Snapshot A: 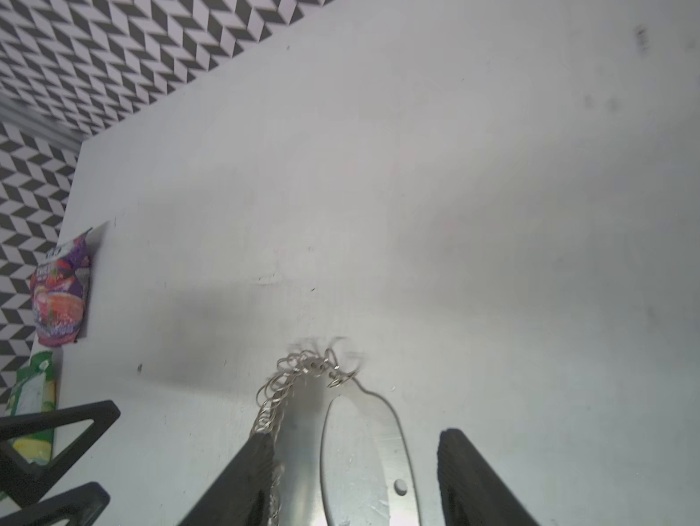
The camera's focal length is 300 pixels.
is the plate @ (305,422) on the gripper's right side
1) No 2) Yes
1

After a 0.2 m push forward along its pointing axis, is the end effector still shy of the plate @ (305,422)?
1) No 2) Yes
1

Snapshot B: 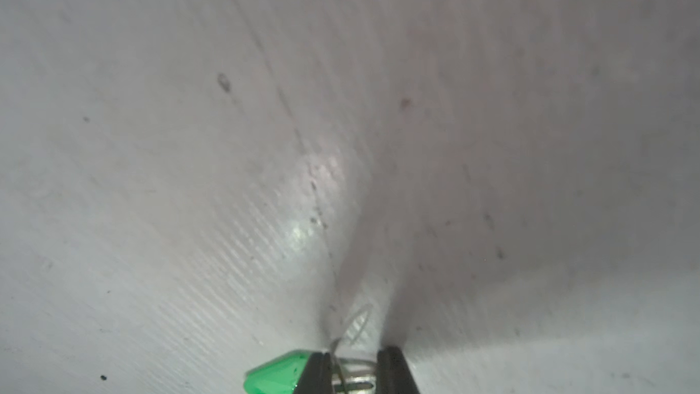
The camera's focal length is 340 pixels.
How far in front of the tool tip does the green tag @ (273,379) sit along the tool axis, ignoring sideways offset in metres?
0.012 m.

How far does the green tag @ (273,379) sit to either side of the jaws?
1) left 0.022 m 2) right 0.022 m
1

